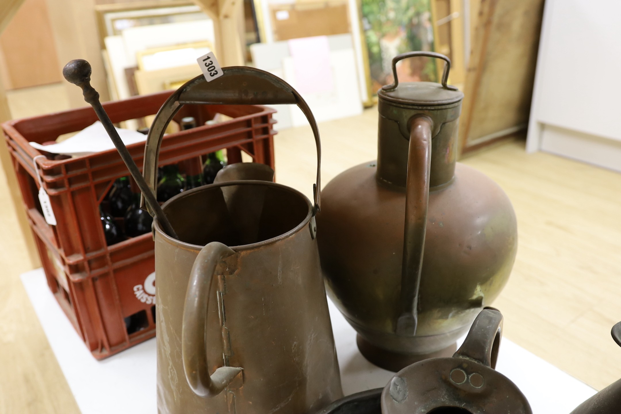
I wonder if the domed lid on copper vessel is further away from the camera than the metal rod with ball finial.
yep
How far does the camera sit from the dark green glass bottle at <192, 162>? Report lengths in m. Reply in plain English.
Estimated at 1.444 m.
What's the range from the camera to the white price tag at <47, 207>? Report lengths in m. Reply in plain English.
1.157 m or so.
